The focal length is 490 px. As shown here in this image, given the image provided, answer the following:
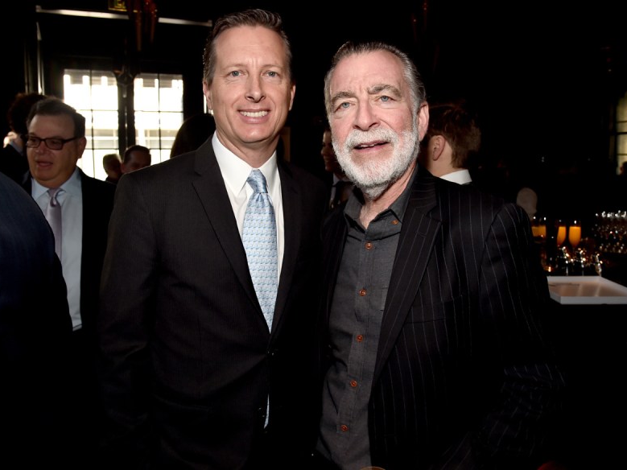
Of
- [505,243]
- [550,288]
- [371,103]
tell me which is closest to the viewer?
[505,243]

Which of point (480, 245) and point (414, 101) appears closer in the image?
point (480, 245)

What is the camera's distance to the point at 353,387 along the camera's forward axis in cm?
145

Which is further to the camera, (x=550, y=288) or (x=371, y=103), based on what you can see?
(x=550, y=288)

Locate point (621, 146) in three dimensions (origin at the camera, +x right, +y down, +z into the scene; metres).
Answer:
(6.47, -1.87, 10.30)

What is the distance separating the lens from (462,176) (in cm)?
285

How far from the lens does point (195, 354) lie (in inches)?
56.7

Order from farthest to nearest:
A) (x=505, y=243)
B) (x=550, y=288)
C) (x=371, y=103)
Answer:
(x=550, y=288)
(x=371, y=103)
(x=505, y=243)

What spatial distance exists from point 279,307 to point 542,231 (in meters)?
3.96

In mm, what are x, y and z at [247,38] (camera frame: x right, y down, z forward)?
(-219, -652, 1618)

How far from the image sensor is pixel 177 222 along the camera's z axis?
57.2 inches

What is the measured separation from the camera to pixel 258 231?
1558 mm

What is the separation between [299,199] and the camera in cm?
171

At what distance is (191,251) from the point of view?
1.44 m

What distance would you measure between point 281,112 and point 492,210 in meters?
0.77

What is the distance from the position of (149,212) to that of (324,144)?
10.3 feet

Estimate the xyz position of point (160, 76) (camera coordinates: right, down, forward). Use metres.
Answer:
(-2.57, -2.67, 8.20)

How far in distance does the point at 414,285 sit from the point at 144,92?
26.0ft

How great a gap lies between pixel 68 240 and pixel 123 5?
6.11m

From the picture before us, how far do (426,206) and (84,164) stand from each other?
7892mm

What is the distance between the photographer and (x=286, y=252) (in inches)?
61.8

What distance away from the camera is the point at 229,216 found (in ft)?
4.87
